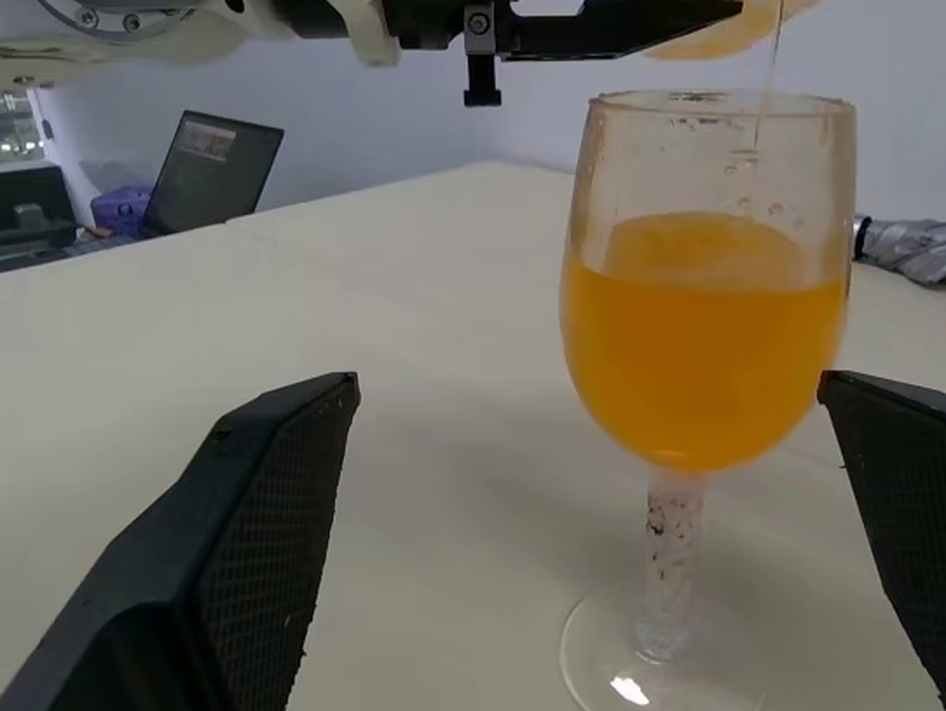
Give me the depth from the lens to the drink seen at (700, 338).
Around 155 mm.
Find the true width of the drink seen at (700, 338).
Around 67 mm.
